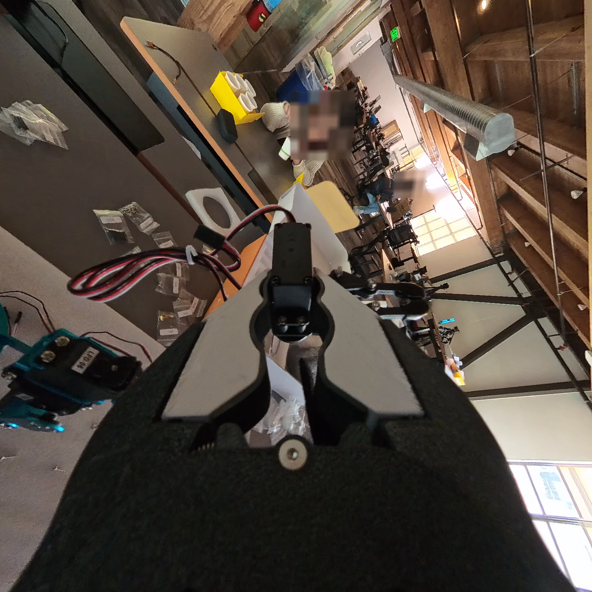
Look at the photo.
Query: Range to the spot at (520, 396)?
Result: 4.900 metres
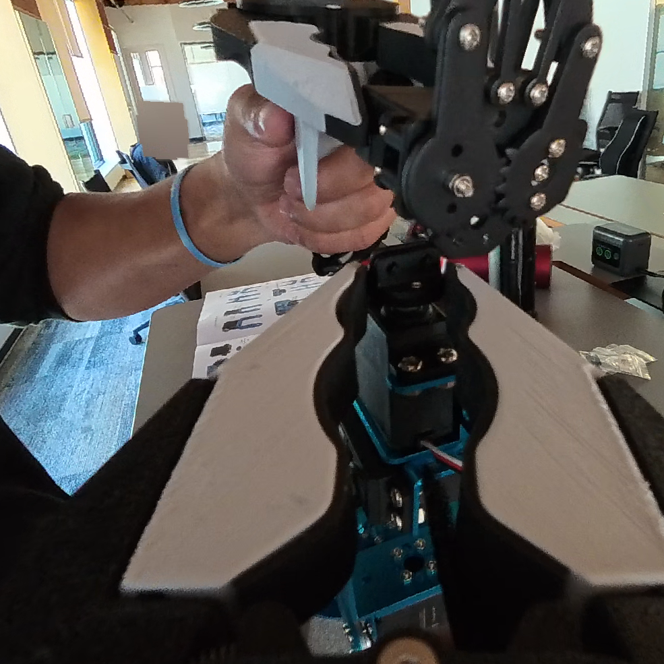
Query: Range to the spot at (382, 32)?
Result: 0.214 metres
